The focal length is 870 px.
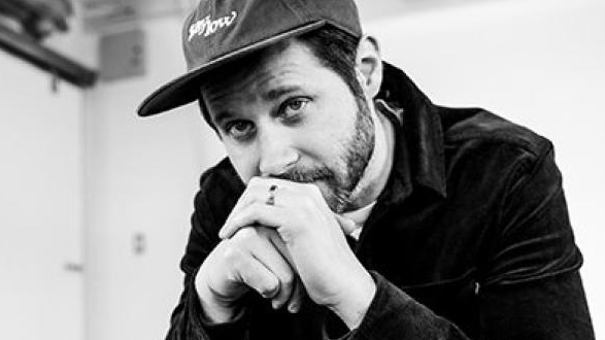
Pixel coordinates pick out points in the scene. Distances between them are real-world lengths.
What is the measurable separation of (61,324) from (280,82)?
277 cm

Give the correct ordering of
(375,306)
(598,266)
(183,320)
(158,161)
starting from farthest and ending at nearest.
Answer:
(158,161) > (598,266) > (183,320) > (375,306)

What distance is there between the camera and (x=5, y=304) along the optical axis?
3178mm

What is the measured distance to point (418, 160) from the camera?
1.14 metres

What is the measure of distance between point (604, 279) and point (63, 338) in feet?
6.86

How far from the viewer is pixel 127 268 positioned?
372 centimetres

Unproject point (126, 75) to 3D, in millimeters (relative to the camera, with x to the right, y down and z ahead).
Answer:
(-786, -421, 3871)

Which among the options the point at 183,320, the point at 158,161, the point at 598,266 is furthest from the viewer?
the point at 158,161

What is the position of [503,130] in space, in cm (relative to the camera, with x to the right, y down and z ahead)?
(26, -5, 114)

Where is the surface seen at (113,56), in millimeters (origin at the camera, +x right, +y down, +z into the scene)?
(-851, -514, 3918)

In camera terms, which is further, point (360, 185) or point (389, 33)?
point (389, 33)

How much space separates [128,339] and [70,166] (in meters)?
0.77

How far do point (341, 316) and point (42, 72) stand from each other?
9.84ft

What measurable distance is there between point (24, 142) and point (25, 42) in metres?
0.39

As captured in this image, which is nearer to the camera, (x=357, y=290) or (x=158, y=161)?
(x=357, y=290)

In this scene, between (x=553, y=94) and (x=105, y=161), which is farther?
(x=105, y=161)

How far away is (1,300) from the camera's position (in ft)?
10.4

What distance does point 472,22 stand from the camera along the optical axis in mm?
3390

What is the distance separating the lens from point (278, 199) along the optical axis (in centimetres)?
89

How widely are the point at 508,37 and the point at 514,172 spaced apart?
7.72 feet

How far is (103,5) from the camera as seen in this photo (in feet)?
12.9

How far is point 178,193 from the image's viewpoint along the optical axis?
368cm

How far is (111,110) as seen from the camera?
387cm
